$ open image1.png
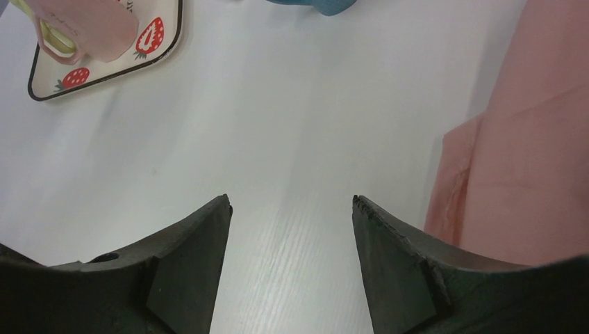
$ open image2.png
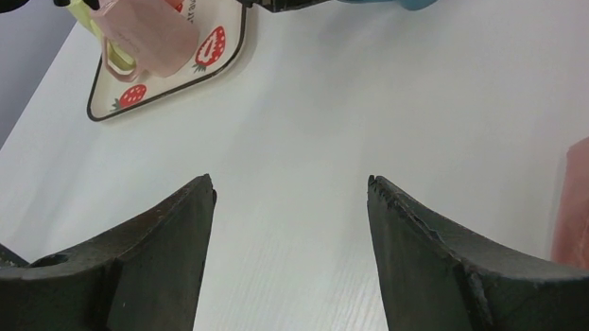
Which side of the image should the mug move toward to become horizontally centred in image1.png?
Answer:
Right
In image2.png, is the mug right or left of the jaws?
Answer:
Left
